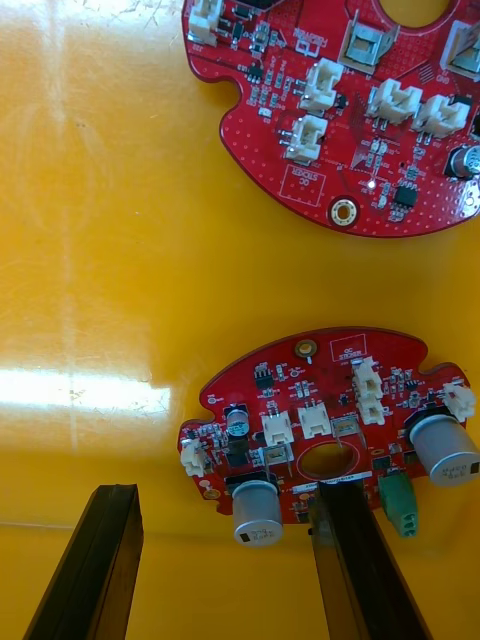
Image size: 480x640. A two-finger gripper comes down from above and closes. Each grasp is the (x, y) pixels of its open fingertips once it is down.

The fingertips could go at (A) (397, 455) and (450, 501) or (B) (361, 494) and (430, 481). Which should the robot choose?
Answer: B

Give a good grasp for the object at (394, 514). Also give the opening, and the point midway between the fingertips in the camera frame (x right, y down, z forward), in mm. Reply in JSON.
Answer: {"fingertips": [[350, 500], [437, 492]], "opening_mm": 32, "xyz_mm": [58, 66, 139]}

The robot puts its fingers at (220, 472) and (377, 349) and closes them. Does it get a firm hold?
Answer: No

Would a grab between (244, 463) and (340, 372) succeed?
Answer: No

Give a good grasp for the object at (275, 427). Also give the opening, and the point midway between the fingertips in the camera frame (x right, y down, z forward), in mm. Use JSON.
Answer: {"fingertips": [[285, 386], [300, 450]], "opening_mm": 29, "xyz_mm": [19, 33, 118]}

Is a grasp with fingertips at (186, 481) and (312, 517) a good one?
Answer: Yes

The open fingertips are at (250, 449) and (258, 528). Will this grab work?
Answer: Yes

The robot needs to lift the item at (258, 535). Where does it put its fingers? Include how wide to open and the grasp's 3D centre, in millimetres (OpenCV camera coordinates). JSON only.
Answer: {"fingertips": [[198, 492], [309, 487]], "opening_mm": 38, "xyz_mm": [8, 60, 131]}

